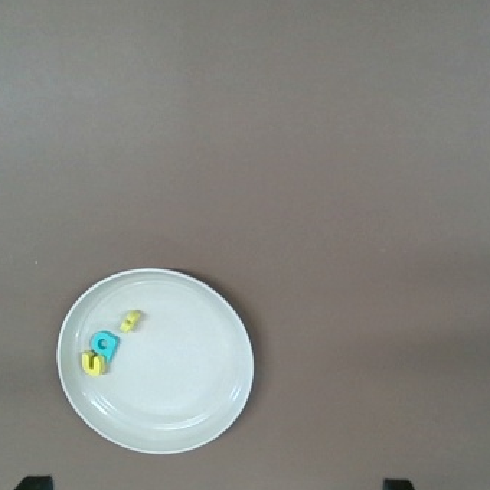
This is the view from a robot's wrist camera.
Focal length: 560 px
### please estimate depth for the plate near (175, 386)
Roughly 23.2 in

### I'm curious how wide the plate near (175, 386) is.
Roughly 7.8 in

